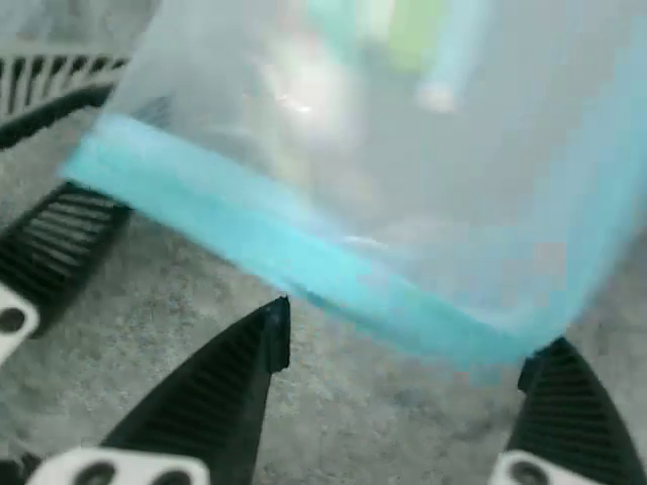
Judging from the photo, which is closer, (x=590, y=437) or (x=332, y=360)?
(x=590, y=437)

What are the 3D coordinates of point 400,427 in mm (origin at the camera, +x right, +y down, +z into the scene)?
(38, 104, 257)

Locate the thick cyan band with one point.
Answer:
[252, 244]

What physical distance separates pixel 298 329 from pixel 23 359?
14.5 centimetres

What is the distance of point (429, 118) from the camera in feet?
0.555

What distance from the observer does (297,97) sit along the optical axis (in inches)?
6.50

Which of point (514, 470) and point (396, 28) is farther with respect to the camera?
point (396, 28)

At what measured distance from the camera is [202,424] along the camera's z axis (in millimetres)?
84

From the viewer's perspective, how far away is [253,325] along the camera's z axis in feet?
0.355

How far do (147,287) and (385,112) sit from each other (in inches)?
5.61

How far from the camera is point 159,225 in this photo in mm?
212

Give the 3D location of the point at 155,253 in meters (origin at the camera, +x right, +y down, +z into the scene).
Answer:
(-0.085, 0.005, 0.218)

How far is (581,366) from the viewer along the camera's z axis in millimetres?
96

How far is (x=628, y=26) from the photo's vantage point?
170 mm

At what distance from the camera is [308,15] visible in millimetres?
160

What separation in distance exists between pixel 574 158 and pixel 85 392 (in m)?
0.260

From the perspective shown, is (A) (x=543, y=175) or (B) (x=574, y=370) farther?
(A) (x=543, y=175)

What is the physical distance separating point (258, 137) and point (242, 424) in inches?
4.19
